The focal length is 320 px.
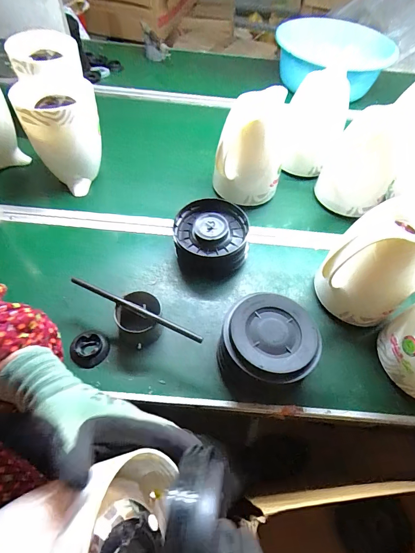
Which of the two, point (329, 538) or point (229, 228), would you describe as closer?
point (229, 228)

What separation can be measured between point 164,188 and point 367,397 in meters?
0.551

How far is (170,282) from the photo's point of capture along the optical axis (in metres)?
0.574

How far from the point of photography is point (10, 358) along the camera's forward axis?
0.296m

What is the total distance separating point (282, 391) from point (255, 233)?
307 mm

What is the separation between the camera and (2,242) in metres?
0.583

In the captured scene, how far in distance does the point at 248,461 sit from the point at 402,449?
367mm

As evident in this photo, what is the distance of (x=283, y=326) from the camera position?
1.530 feet

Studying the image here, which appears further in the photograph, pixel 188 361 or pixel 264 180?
pixel 264 180

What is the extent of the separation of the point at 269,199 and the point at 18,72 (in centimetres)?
52.5

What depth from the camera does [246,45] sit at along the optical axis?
33.19 inches

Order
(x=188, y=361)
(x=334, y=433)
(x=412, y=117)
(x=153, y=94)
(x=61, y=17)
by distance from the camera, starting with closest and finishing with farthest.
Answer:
(x=188, y=361) < (x=61, y=17) < (x=412, y=117) < (x=153, y=94) < (x=334, y=433)

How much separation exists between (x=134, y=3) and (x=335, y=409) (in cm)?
75.2

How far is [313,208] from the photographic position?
2.344ft

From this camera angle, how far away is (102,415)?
277 millimetres

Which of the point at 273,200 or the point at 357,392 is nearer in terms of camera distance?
the point at 357,392

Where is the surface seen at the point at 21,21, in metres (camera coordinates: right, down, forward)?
(-0.376, -0.515, 0.648)

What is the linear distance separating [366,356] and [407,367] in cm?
8.2

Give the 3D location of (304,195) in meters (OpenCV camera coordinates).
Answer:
(0.218, -0.182, 0.720)

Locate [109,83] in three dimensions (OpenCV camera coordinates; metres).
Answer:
(-0.209, -0.413, 0.687)

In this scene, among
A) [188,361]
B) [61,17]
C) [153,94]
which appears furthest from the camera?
[153,94]

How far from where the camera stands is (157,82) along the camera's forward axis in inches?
27.50

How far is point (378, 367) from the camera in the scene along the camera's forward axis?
0.546 metres
